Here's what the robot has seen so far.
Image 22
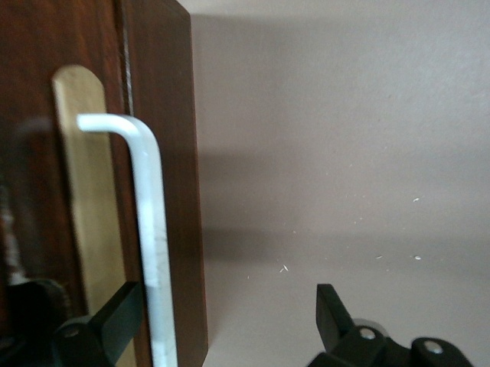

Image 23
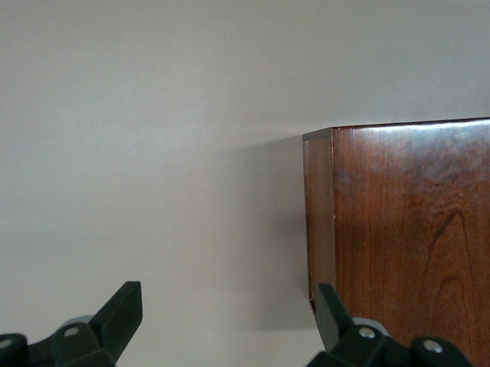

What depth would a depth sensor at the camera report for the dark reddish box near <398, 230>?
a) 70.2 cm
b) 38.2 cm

b)

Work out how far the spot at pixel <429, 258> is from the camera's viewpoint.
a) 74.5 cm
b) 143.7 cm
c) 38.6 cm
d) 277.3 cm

c)

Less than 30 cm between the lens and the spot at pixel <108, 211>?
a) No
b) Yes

a)

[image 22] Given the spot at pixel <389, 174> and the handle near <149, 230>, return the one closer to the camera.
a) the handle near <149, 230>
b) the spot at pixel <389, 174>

a)

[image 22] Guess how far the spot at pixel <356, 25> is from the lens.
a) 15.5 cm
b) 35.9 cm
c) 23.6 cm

c)

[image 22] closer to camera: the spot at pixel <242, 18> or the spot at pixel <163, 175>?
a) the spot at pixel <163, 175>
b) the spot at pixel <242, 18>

a)

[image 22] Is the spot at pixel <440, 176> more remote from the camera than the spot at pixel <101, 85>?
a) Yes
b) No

a)

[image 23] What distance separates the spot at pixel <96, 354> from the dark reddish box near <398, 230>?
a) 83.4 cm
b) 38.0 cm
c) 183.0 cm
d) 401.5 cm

b)

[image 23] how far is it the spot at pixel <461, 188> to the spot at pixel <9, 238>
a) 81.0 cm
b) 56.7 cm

a)

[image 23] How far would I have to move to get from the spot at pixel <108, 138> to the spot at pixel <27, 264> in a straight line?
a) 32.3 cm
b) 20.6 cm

a)

